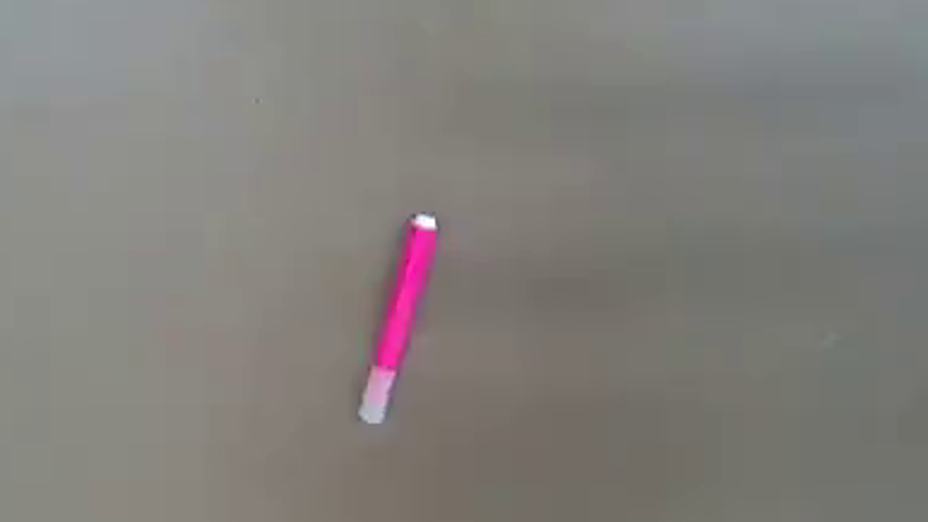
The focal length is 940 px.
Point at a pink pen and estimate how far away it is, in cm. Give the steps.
Pixel: (395, 318)
Edge pixels: (371, 421), (428, 214)
Size in the image = √((428 − 371)² + (421 − 214)²) = 215 px
Physical size ≈ 13.3 cm
Depth = focal length × physical size ÷ size in the image = 940 × 13.3 ÷ 215 = 58.1 cm
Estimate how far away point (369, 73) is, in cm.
53.6
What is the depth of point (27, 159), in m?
0.541
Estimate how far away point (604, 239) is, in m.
0.567
